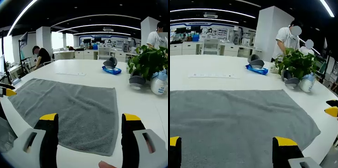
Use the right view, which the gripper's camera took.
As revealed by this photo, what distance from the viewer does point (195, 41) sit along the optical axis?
263.4 centimetres

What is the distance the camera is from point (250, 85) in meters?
0.521

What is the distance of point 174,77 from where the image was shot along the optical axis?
382mm

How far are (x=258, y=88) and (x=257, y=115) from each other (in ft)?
0.673

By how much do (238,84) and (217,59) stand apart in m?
0.496

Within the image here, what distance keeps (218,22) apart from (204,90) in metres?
6.421

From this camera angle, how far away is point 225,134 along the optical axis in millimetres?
215

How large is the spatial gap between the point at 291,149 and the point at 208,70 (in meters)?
0.609

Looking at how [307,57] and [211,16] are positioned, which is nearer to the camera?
[307,57]

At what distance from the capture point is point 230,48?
2.633m

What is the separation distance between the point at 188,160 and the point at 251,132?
0.180m

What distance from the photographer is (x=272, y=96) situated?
0.473 metres

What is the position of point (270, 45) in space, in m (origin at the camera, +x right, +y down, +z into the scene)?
(0.596, -1.302, 3.116)

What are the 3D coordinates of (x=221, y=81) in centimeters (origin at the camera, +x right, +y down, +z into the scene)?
(-16.5, -1.5, 47.0)

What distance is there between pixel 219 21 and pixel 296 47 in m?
5.484

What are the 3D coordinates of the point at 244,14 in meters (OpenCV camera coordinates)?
(-0.228, -3.735, 4.265)

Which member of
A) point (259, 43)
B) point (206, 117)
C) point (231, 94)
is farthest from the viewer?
point (259, 43)

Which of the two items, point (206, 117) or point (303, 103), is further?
point (303, 103)

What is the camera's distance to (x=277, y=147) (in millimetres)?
84

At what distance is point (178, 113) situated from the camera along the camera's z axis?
0.701ft

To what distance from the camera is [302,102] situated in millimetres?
518

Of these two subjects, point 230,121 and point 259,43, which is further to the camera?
point 259,43

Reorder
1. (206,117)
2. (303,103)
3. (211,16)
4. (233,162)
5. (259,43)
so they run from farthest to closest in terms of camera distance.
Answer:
(211,16)
(259,43)
(303,103)
(206,117)
(233,162)
